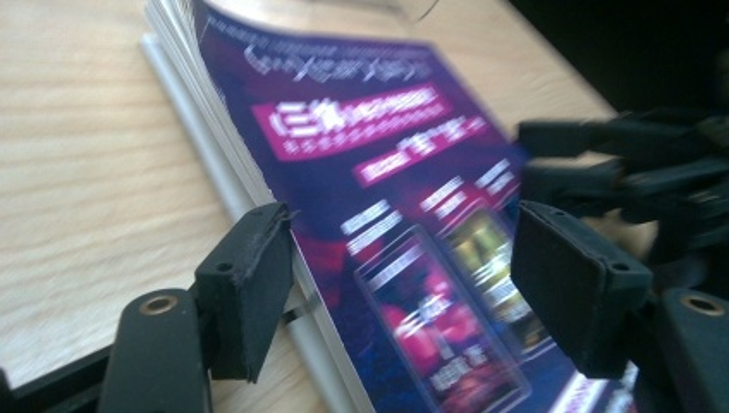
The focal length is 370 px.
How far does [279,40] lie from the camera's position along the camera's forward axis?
17.6 centimetres

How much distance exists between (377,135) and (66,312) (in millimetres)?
128

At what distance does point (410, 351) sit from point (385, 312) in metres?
0.014

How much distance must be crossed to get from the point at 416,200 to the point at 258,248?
9.6cm

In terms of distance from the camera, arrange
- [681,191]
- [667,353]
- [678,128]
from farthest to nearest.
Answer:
[678,128] > [681,191] > [667,353]

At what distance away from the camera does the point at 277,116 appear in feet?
0.483

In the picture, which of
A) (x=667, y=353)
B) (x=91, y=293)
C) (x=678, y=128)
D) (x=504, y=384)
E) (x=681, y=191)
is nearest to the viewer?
(x=667, y=353)

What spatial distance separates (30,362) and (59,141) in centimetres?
6.4

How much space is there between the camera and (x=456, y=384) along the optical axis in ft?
0.390

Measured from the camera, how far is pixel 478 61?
31.8 cm

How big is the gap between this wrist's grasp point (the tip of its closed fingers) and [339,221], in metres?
0.027

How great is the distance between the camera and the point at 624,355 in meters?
0.071

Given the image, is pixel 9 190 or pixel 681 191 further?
pixel 681 191

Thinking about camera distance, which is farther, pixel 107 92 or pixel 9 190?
pixel 107 92

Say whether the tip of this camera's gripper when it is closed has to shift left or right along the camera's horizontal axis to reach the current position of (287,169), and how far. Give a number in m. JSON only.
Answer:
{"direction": "left", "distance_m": 0.037}

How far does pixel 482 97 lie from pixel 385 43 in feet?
0.307

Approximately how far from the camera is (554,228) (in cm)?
8.4

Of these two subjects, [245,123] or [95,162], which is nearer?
[95,162]

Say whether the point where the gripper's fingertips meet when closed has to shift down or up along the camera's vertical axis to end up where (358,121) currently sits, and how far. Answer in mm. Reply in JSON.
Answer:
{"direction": "up", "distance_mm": 47}

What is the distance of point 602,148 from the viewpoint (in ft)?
0.712

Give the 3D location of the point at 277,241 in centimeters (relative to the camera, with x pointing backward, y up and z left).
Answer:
(-8.6, -0.8, 2.0)

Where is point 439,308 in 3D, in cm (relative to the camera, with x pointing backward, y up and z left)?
(-13.3, -3.6, -2.7)

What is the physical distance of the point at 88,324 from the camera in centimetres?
9.2

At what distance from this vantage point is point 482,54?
1.092 feet

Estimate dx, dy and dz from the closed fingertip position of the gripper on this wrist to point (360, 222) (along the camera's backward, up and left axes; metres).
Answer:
(-0.024, 0.002, 0.011)

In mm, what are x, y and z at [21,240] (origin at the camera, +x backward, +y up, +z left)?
(-95, -9, 88)
